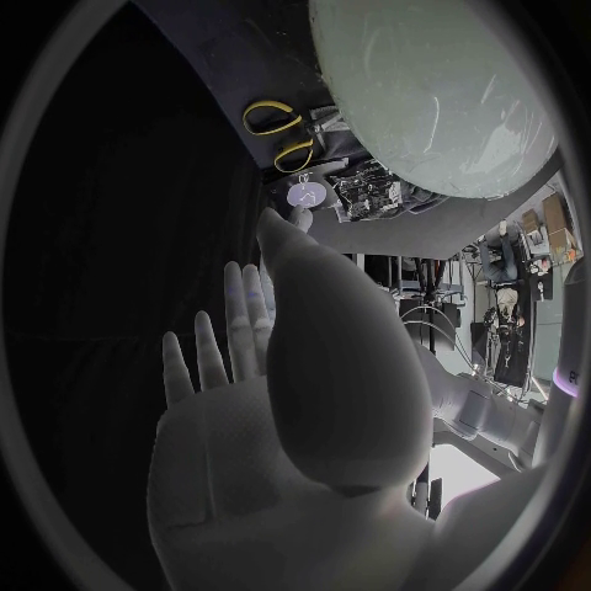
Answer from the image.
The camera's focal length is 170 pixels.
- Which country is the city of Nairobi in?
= Nairobi is in Kenya.
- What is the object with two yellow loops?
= Probably scissors or a similar hand tool
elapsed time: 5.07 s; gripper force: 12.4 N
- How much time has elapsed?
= 5.07 seconds have elapsed.
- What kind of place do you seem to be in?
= A cluttered workshop or robotics lab
- the depth at the black packet at (369,190) in mm? Digits only.
= 313
- Less than 100 mm between the lens and the spot at pixel (317,174)?
= no
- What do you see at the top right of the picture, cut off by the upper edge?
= It is a large, smooth, pale greenish rounded object with some scuffs on it.
- camera to the spot at pixel (406,237) distance pls
I need it in mm. Digits only.
= 458
- Which is the closer of the two, the spot at pixel (394,188) or the spot at pixel (196,142)?
= spot at pixel (394,188)
